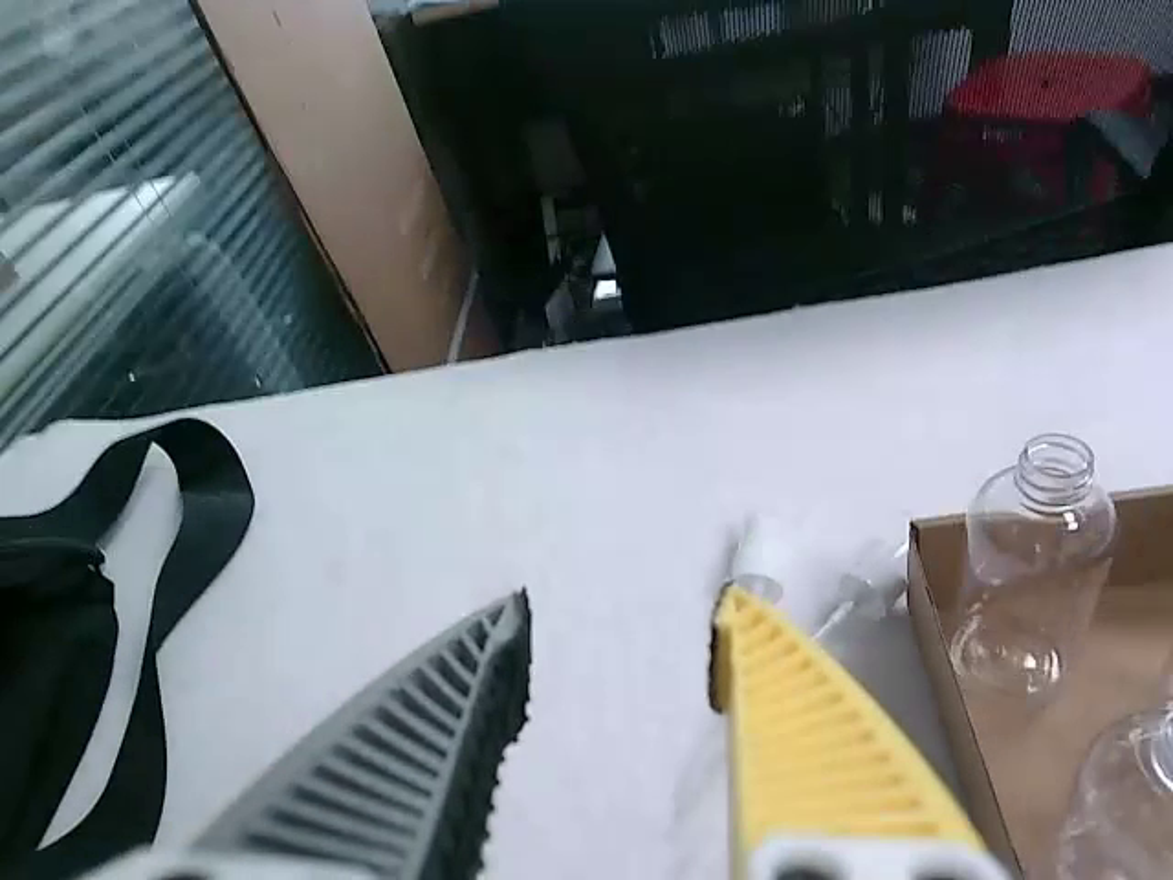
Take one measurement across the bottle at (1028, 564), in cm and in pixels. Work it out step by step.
True size ≈ 4.1 cm
Endpoints: (967, 554), (1106, 577)
Size in the image = √((1106 - 967)² + (577 - 554)²) = 141 px
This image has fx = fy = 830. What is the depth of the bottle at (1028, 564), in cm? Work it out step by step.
Distance from the camera = focal length · true size / size in the image = 830 · 4.1 / 141 = 24.1 cm
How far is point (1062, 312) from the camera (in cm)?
39.5
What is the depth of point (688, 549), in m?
0.347
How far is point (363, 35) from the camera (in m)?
1.019
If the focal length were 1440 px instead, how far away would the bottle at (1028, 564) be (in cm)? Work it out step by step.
Distance from the camera = focal length · true size / size in the image = 1440 · 4.1 / 141 = 41.9 cm
